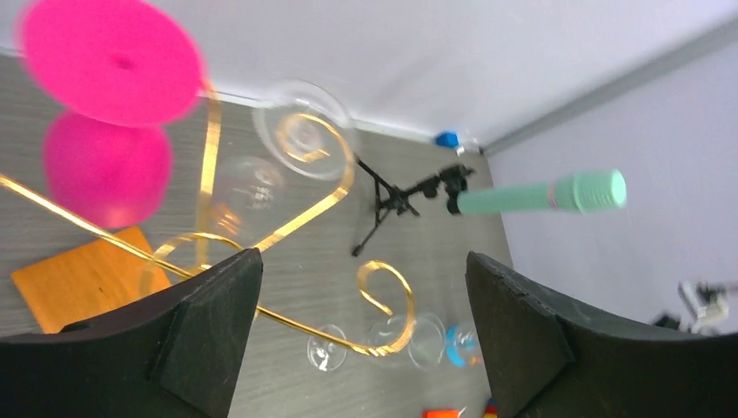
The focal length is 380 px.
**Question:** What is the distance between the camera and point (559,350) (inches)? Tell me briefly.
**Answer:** The estimated depth of point (559,350) from the camera is 3.0 inches.

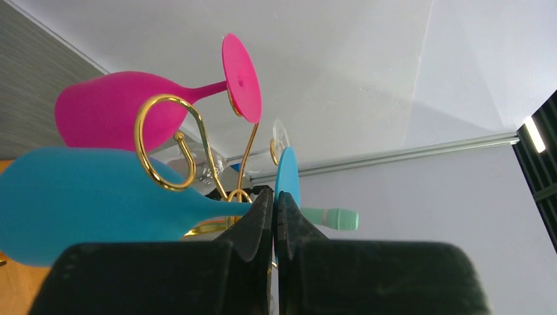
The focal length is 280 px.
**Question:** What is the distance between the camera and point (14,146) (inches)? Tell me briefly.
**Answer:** The estimated depth of point (14,146) from the camera is 14.2 inches.

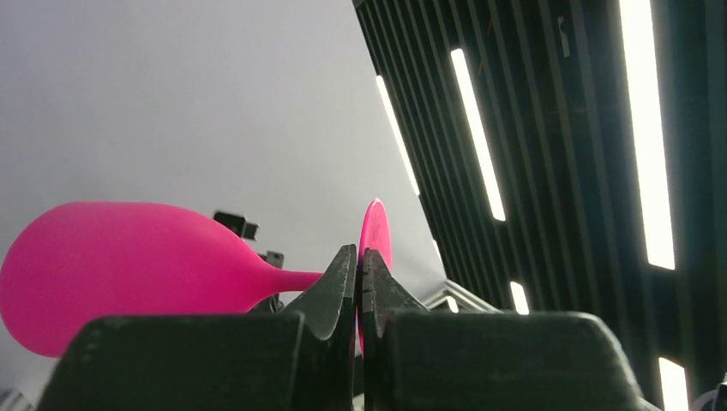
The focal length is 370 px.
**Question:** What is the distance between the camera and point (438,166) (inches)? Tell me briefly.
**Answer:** The estimated depth of point (438,166) from the camera is 111.2 inches.

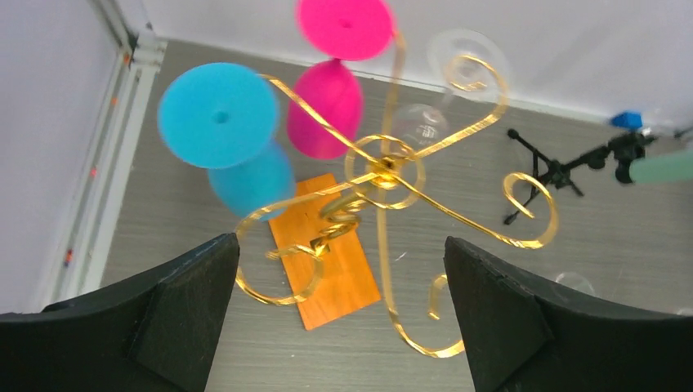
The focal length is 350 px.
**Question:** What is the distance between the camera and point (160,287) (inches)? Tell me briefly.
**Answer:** The estimated depth of point (160,287) from the camera is 3.4 inches.

